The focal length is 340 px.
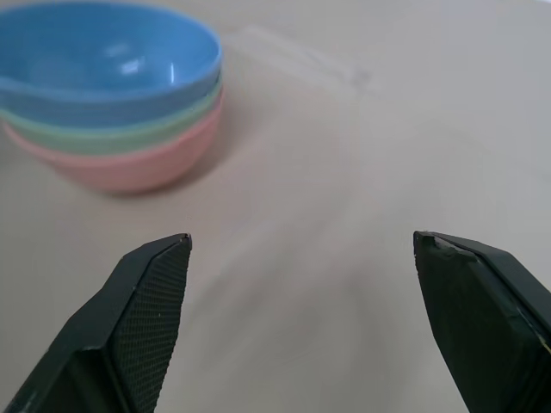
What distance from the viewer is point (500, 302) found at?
0.205 ft

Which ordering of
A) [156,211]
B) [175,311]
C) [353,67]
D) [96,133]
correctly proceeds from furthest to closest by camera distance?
[353,67], [156,211], [96,133], [175,311]

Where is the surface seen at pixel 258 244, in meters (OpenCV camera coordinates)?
(-0.008, 0.024, 0.210)

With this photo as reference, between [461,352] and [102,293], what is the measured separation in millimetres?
77

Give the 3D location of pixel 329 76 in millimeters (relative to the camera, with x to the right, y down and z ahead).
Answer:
(58, -131, 341)

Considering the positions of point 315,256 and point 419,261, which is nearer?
point 419,261

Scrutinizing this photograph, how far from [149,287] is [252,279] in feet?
0.411

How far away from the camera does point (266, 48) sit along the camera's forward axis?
1.208 feet

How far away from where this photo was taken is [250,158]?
256 millimetres

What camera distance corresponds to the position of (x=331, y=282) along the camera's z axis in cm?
19.1

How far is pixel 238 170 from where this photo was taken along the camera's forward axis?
24.7cm

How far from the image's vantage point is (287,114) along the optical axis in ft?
0.972

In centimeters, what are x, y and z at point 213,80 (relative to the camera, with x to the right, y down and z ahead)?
(-3.4, -7.4, 20.0)

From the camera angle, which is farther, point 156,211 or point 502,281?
point 156,211

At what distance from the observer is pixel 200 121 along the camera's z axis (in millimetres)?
194

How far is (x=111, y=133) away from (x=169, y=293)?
117mm

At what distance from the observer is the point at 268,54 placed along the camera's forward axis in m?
0.360

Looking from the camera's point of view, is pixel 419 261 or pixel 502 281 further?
pixel 419 261

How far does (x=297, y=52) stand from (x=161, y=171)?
0.240 meters

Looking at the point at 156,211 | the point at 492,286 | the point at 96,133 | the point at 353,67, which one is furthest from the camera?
the point at 353,67

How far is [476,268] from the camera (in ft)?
0.231

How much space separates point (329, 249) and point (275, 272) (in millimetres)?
37

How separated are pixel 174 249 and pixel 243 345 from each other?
8.8 centimetres
